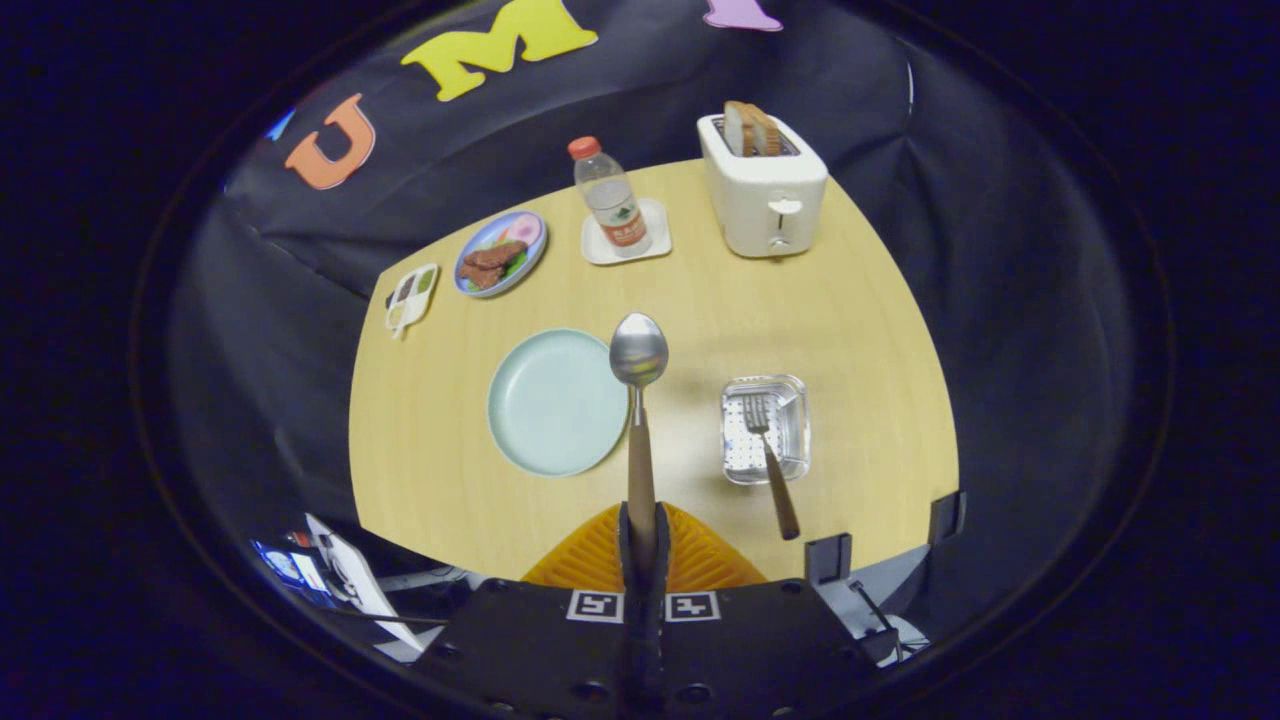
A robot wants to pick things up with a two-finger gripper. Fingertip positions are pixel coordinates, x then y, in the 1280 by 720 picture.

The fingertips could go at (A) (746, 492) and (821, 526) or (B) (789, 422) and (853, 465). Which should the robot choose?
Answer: A

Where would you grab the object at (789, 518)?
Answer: [[746, 502], [821, 506]]

